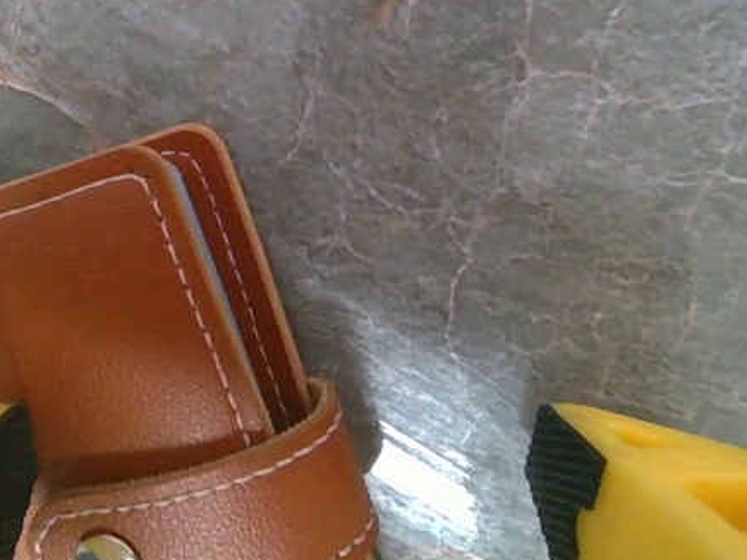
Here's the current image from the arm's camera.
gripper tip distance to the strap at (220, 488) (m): 0.013
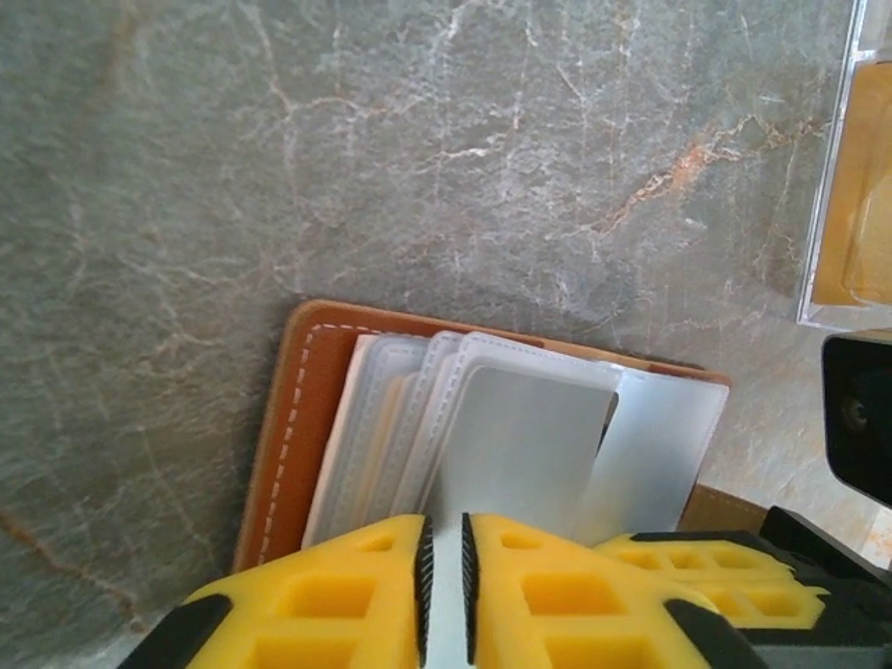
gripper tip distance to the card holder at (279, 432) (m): 0.034
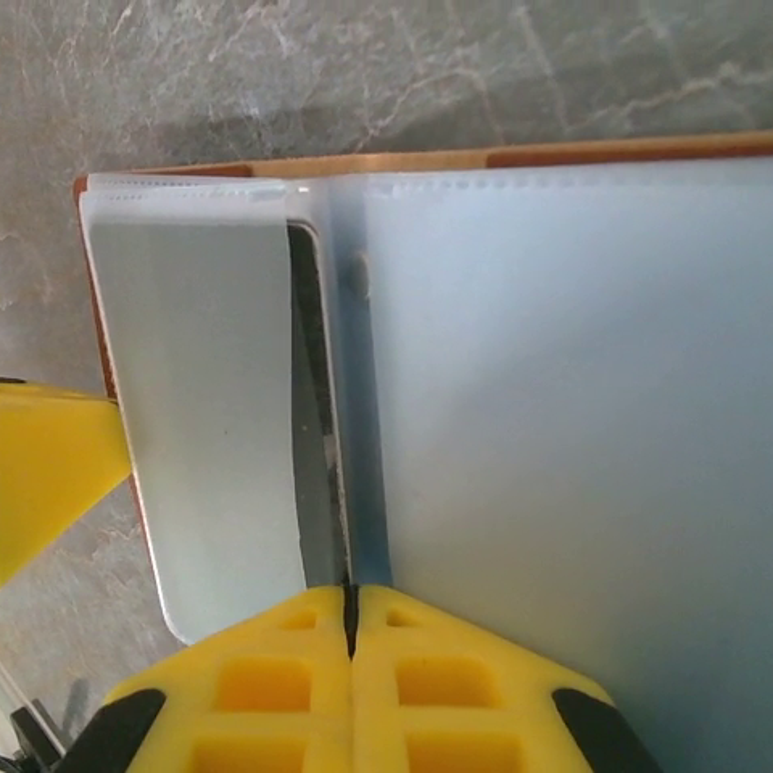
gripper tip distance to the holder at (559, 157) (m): 0.068
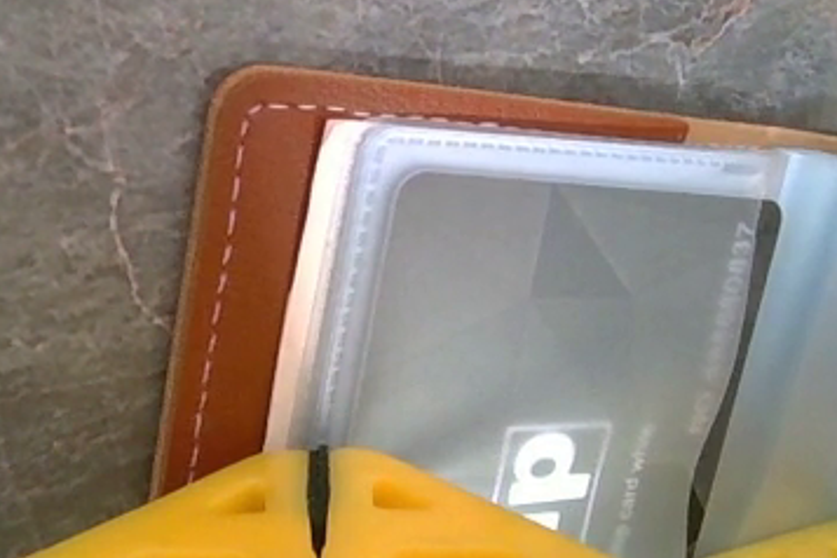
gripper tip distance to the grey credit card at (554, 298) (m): 0.035
